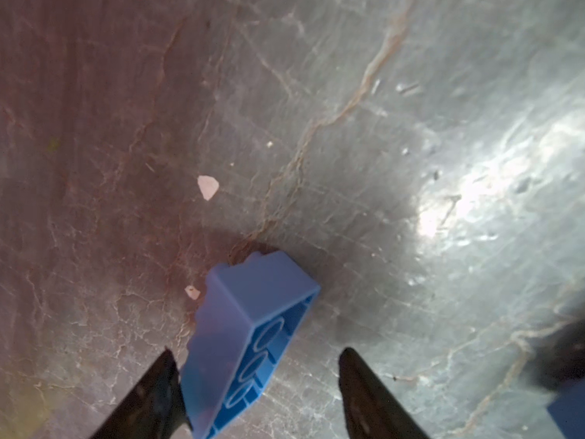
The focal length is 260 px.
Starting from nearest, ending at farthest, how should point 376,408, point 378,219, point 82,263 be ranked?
1. point 376,408
2. point 378,219
3. point 82,263

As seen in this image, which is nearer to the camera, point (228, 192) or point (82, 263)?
point (228, 192)

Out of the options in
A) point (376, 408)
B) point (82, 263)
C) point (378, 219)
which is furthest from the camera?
point (82, 263)

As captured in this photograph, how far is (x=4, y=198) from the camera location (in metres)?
0.112

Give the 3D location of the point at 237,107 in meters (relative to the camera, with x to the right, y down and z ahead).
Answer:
(-0.018, -0.033, 0.081)

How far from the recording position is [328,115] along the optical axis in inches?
3.08

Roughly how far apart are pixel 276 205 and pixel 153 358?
112mm

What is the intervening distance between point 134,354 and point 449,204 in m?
0.163

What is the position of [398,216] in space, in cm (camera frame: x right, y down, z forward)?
(3.2, -0.1, 8.6)

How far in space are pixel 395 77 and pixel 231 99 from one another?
47 mm

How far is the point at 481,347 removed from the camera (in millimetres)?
99

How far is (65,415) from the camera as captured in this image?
0.598ft

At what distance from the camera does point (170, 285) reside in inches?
4.47

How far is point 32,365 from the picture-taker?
0.165 meters

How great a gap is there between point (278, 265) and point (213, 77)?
6.1 cm

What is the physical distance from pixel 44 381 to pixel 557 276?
0.286m

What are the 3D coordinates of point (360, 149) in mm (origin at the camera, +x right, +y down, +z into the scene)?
(19, -19, 81)

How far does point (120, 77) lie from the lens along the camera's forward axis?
0.082 meters

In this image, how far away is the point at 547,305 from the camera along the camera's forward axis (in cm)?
9.0

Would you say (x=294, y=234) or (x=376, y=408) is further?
(x=294, y=234)

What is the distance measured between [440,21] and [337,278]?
7.4cm

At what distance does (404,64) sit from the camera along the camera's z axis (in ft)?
0.234
